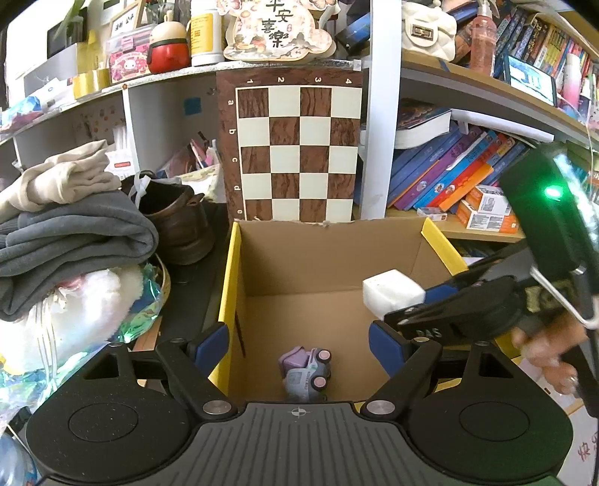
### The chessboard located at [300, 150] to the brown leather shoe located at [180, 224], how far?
About 16.7 centimeters.

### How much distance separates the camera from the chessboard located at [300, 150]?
About 27.5 centimeters.

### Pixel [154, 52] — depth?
About 30.0 centimeters.

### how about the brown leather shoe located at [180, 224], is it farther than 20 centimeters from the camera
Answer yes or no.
Yes.

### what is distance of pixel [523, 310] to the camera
About 10.4 centimeters.

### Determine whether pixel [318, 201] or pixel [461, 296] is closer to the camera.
Pixel [461, 296].

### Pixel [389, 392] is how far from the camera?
About 6.2 centimeters.

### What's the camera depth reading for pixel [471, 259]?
About 45.6 centimeters.

